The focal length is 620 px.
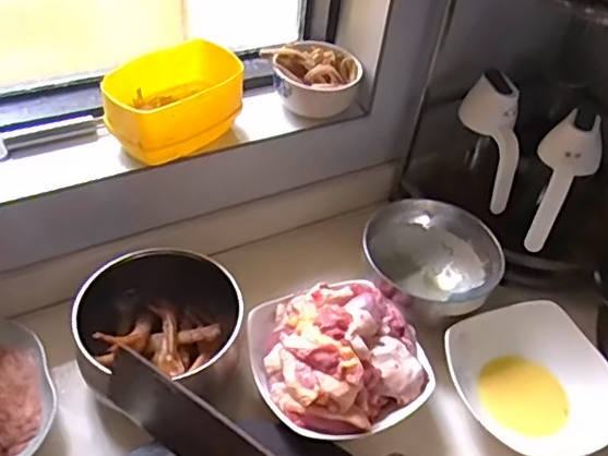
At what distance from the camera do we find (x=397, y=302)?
2.185ft

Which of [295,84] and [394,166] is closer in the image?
[295,84]

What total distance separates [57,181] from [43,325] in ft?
0.484

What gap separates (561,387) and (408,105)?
0.364 m

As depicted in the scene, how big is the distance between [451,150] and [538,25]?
0.174 meters

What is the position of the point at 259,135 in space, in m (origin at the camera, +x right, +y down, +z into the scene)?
(-0.051, -0.105, 0.707)

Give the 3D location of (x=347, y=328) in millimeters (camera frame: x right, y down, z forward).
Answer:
(41, 95, 582)

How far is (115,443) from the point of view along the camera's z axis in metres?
0.592

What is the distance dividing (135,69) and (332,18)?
0.248 metres

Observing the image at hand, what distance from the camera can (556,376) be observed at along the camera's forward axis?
0.664 meters

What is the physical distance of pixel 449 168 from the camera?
0.791m

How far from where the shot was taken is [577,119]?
66.3 cm

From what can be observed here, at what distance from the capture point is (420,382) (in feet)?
1.965

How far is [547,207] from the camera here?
2.245ft

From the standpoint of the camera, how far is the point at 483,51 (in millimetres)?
741

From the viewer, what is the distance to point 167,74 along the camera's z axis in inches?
26.13

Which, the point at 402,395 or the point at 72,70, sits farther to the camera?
the point at 72,70

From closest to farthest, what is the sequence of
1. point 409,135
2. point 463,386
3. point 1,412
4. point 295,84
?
point 1,412 < point 463,386 < point 295,84 < point 409,135

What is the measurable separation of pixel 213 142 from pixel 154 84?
0.285 feet

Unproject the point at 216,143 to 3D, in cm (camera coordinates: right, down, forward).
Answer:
(-9.8, -9.5, 69.3)

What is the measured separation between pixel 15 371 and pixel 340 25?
1.713ft

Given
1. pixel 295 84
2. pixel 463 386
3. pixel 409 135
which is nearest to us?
pixel 463 386
